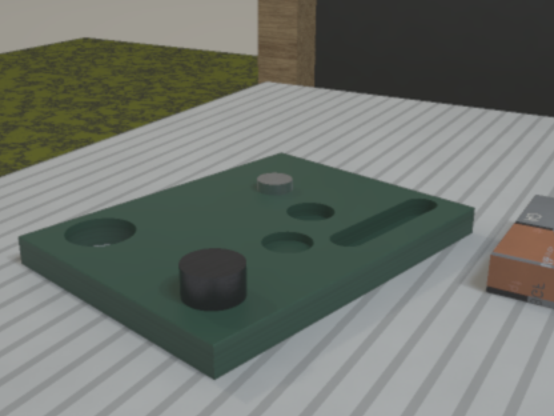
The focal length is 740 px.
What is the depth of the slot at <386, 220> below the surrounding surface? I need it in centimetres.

1.1

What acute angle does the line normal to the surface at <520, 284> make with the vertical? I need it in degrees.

90

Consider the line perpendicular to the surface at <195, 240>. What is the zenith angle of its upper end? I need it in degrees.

0

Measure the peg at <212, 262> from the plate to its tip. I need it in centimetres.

1.6

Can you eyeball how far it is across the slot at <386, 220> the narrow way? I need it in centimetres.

1.9

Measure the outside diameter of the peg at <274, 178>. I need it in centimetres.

2.1

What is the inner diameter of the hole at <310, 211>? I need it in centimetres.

2.7

